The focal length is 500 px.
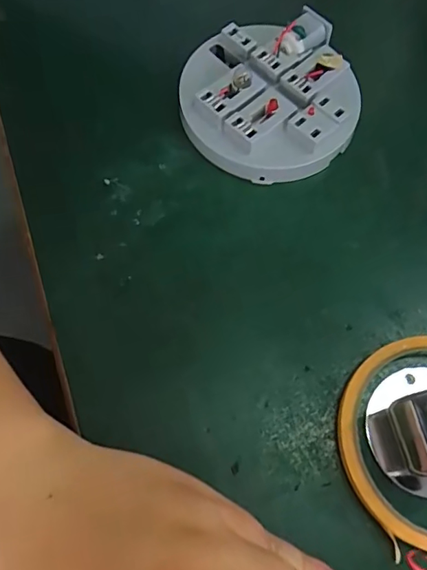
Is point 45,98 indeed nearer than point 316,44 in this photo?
No

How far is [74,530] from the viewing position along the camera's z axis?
0.182 metres

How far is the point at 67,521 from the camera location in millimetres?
184

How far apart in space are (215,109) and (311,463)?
18.4cm

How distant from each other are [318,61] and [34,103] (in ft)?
0.825

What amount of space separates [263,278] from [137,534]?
13.6 centimetres

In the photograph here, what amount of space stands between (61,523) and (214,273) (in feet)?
0.429

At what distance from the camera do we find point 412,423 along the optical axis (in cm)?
19.6

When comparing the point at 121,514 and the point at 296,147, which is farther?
the point at 296,147

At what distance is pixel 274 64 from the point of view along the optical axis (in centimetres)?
28.1

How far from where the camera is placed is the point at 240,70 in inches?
10.81

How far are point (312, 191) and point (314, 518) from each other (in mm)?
164

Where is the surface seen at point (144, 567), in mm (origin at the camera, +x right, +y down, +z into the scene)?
(-22, 90, 173)

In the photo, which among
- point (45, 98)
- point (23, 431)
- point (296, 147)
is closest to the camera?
point (23, 431)

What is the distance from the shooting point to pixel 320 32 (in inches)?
11.15

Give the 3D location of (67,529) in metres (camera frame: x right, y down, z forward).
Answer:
(-0.049, 0.082, 0.182)

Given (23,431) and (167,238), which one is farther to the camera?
(167,238)

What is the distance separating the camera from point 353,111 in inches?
10.62

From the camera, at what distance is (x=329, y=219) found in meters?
0.279

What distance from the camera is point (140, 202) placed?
0.895 ft

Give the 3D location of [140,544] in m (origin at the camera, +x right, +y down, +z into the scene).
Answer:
(-0.024, 0.086, 0.179)

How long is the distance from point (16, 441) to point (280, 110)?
0.660ft

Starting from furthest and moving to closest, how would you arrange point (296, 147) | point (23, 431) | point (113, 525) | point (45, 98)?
point (45, 98)
point (296, 147)
point (23, 431)
point (113, 525)
